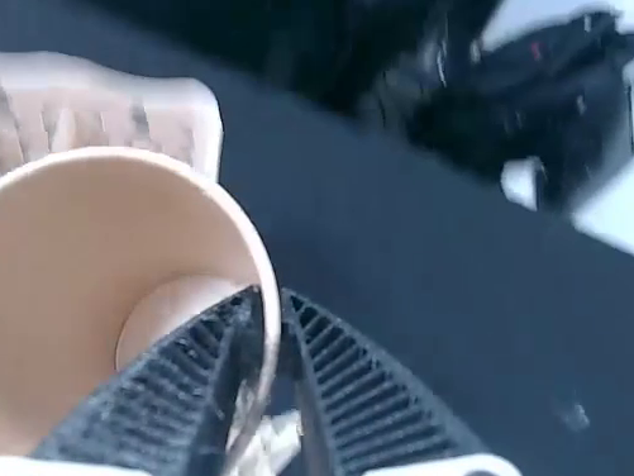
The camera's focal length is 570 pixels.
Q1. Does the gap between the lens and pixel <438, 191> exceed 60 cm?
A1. Nope.

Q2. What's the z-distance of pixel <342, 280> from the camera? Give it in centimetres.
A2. 41.8 cm, roughly.

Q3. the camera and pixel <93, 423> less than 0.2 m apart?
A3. Yep.

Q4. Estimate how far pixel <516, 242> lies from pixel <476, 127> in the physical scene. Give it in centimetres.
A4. ~86.3 cm

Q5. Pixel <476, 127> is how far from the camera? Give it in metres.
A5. Approximately 1.272 m.

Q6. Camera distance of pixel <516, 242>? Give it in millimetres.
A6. I'd estimate 469 mm.

